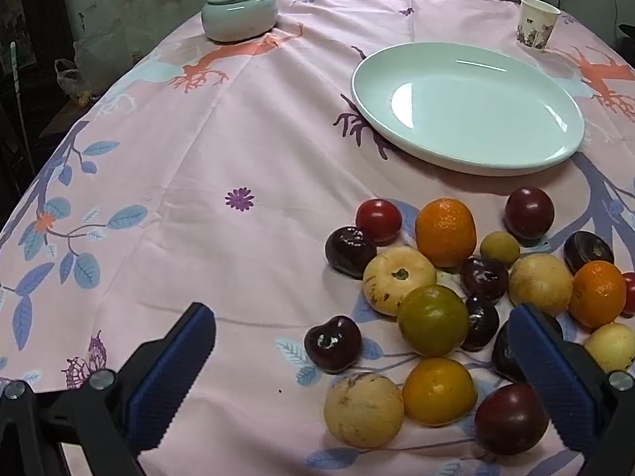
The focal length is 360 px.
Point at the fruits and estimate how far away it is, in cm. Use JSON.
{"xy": [453, 298], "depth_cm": 18.0}
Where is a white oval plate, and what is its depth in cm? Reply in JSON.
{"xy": [468, 105], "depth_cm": 38.2}
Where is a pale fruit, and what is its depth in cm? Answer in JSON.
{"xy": [363, 409], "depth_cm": 14.9}
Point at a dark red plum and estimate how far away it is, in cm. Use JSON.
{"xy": [510, 419], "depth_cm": 14.4}
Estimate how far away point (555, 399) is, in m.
0.073
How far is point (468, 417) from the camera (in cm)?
17.1
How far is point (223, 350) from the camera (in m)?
0.201
